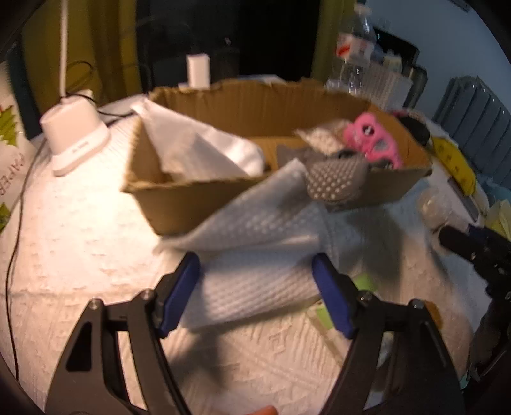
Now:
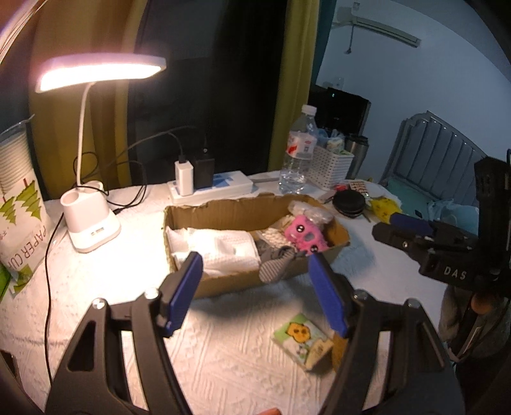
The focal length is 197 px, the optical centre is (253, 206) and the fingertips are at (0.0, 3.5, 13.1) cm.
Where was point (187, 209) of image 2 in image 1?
[190, 93]
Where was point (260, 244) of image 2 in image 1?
[302, 151]
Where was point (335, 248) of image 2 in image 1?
[414, 171]
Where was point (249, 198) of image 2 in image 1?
[288, 86]
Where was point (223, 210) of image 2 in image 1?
[246, 98]
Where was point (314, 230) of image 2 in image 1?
[387, 138]
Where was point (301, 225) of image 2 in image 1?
[369, 126]
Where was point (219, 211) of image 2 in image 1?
[241, 100]
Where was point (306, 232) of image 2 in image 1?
[377, 138]
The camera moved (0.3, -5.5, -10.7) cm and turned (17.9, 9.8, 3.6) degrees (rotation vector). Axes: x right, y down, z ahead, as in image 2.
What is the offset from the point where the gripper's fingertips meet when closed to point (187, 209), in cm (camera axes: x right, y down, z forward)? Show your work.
In image 1: (190, 93)
Lens distortion: too large to triangulate
Estimated depth ≈ 27.6 cm
Right of the camera ≈ -9.7 cm
Down from the camera ≈ 0.4 cm
From the fingertips = (right, down, depth) - fingertips = (-9.7, 0.4, 27.6) - (0.0, 3.5, 13.1) = (-9.7, -3.1, 14.5) cm
Between the fingers? no
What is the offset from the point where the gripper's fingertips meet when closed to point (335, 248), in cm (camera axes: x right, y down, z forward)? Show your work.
In image 1: (414, 171)
Lens distortion: too large to triangulate
Estimated depth ≈ 25.6 cm
Right of the camera ≈ 11.5 cm
Down from the camera ≈ 5.9 cm
From the fingertips = (right, down, depth) - fingertips = (11.5, 5.9, 25.6) - (0.0, 3.5, 13.1) = (11.5, 2.4, 12.5) cm
Between the fingers? no
